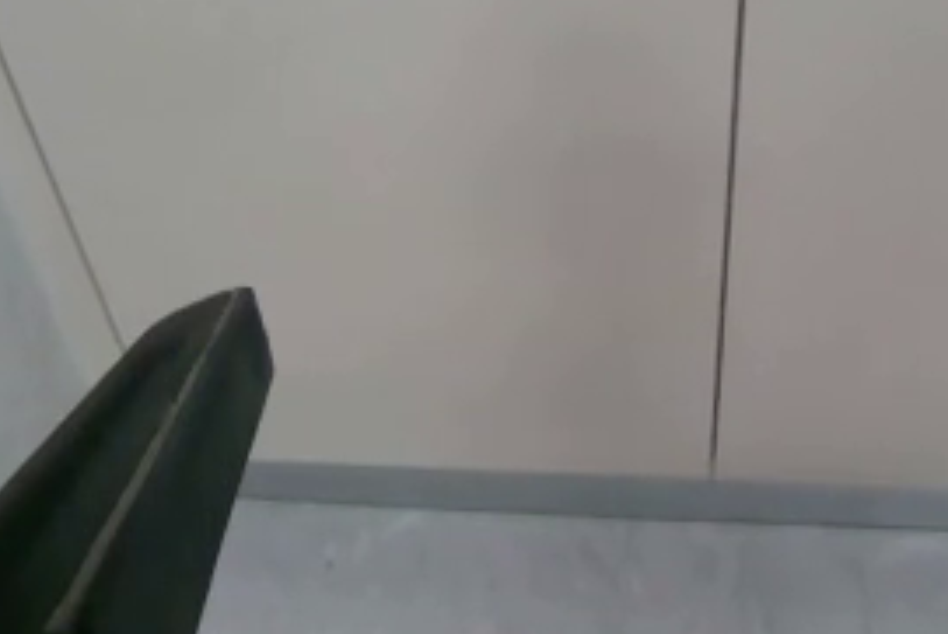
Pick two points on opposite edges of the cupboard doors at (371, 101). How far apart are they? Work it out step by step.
Physical size ≈ 37.7 cm
Endpoints: (26, 101), (729, 101)
Size in the image = 729 − 26 = 703 px
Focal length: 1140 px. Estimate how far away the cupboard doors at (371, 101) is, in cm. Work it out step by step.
Depth = focal length × physical size / size in the image = 1140 × 37.7 / 703 = 61.1 cm
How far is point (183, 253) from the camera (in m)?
0.68
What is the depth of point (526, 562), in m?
0.89
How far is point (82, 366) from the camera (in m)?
0.76
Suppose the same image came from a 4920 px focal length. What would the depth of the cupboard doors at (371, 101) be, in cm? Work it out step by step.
Depth = focal length × physical size / size in the image = 4920 × 37.7 / 703 = 263.8 cm
